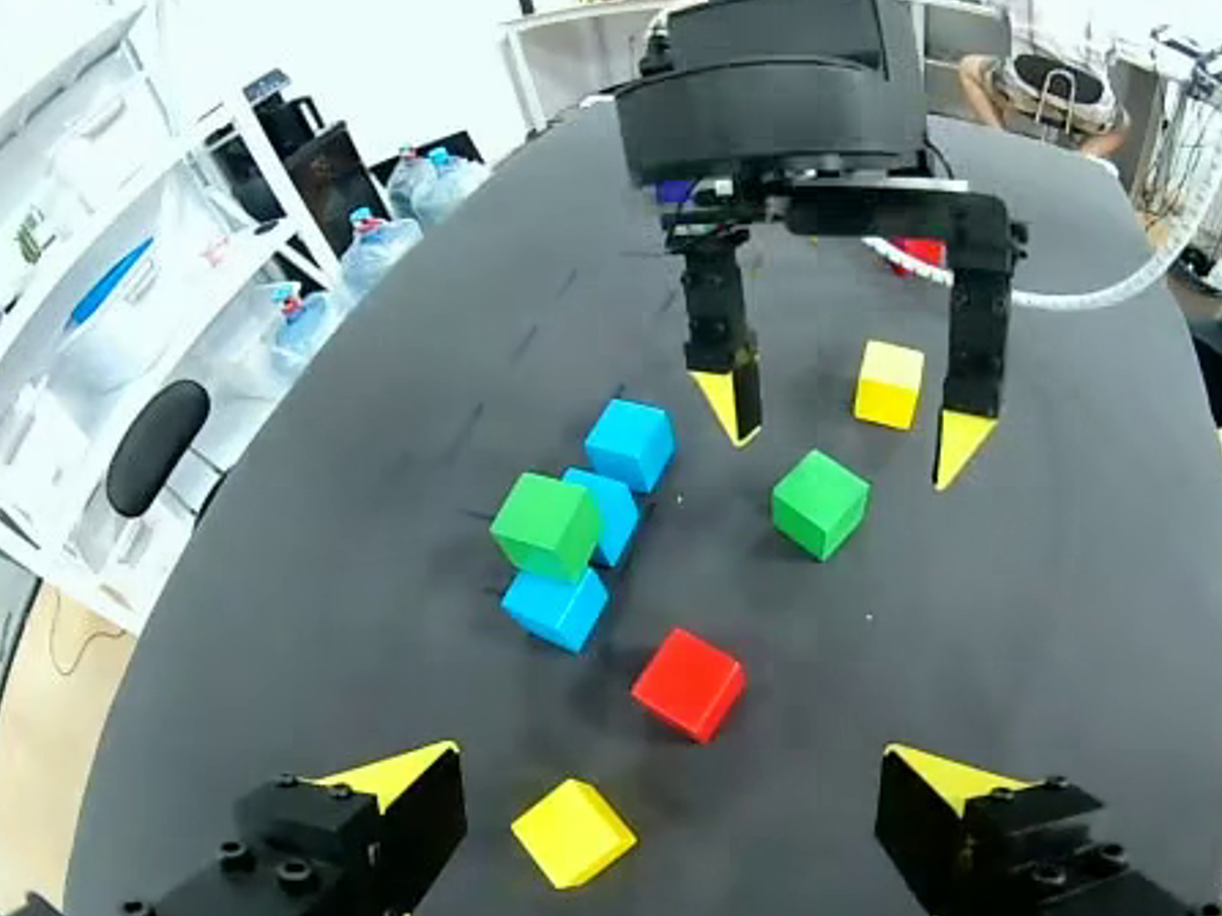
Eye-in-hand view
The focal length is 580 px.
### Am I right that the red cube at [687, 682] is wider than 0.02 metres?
Yes.

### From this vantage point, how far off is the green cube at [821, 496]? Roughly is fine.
0.23 metres.

